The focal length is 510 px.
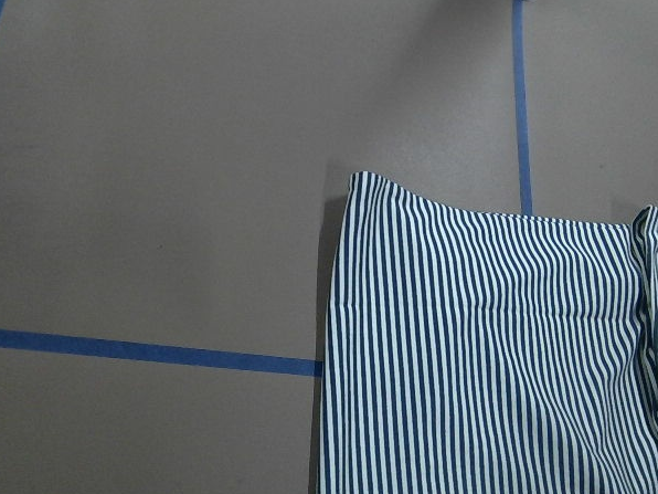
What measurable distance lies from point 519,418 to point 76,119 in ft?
1.163

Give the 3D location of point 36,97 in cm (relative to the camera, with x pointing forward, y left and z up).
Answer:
(33.3, 19.1, 9.8)

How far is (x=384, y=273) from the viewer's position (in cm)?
35.6

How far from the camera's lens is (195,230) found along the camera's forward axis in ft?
1.096

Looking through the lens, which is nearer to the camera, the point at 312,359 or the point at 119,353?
the point at 119,353

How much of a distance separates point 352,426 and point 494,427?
9.6 centimetres

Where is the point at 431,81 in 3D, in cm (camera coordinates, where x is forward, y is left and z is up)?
(41.6, -8.3, 13.4)

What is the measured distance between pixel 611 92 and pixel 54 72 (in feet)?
1.486

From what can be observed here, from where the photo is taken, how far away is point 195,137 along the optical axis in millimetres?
352

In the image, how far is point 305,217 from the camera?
356mm

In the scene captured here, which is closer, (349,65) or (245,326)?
(245,326)

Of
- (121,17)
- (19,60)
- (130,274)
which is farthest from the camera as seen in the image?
(121,17)

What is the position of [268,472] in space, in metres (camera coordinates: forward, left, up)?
(0.303, 0.035, -0.133)

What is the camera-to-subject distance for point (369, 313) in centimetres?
34.6

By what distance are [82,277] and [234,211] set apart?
0.102 metres

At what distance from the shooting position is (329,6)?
41.2 centimetres

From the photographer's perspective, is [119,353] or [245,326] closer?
[119,353]

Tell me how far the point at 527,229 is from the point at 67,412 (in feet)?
1.104

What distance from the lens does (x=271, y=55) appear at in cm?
38.6

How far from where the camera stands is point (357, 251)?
35.2cm

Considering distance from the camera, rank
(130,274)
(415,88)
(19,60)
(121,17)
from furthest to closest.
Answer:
(415,88)
(121,17)
(19,60)
(130,274)

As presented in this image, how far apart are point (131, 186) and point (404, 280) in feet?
0.630

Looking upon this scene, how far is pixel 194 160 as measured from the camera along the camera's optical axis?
348mm
